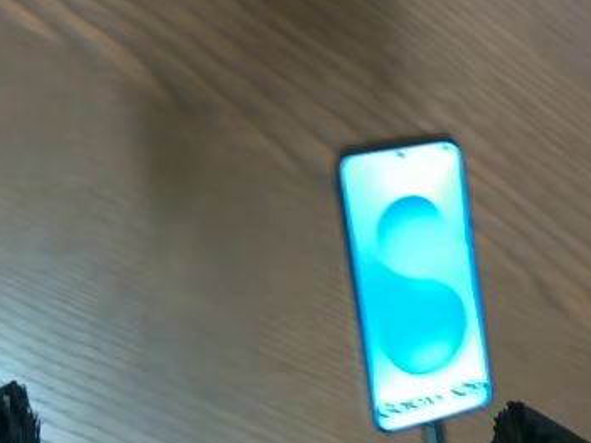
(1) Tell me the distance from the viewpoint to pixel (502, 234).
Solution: Close to 33.6 centimetres.
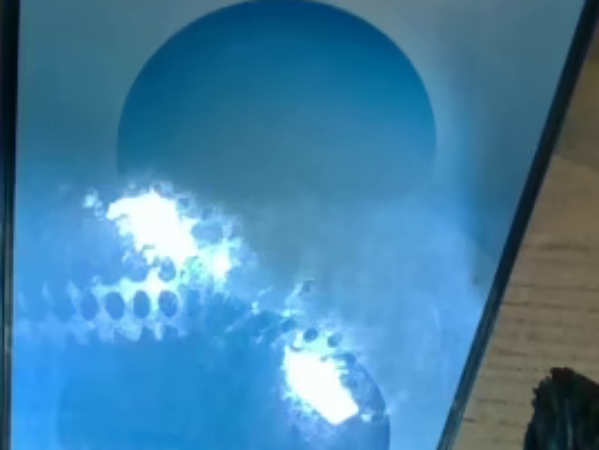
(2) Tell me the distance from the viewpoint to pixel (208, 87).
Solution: Close to 9.6 centimetres.
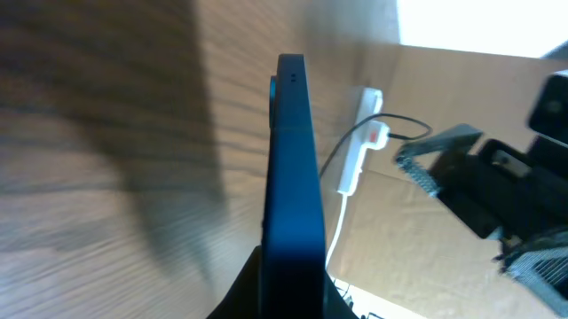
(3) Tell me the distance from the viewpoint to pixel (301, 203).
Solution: Close to 6.8 centimetres.
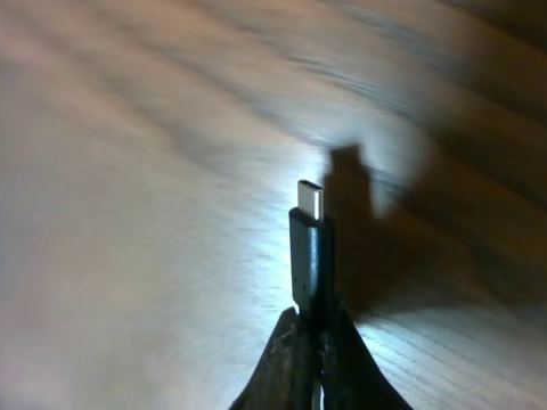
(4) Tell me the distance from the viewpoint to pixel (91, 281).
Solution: Close to 14.4 centimetres.
